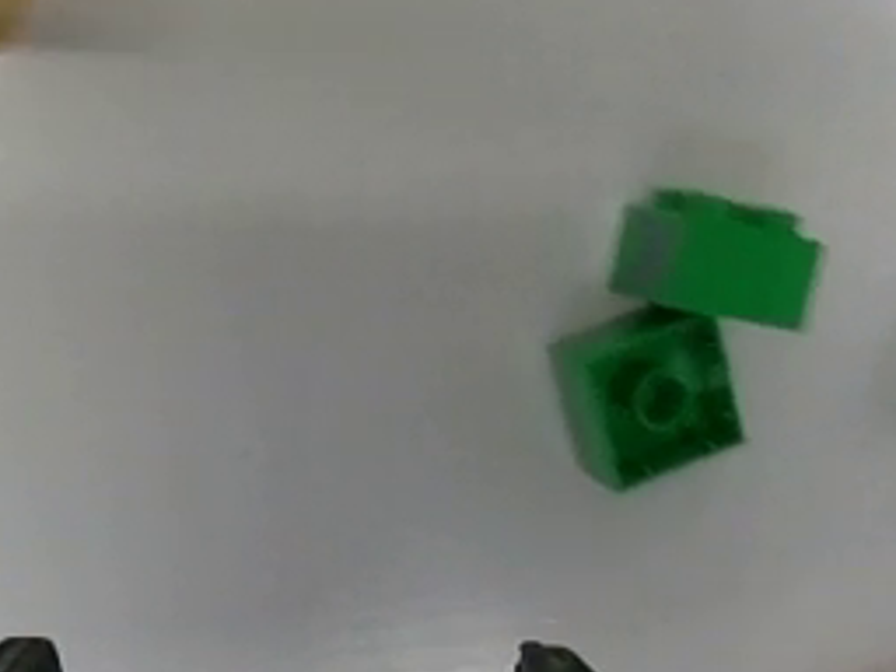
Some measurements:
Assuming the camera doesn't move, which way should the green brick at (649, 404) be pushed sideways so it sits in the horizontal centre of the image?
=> left
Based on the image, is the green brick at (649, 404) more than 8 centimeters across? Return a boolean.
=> false
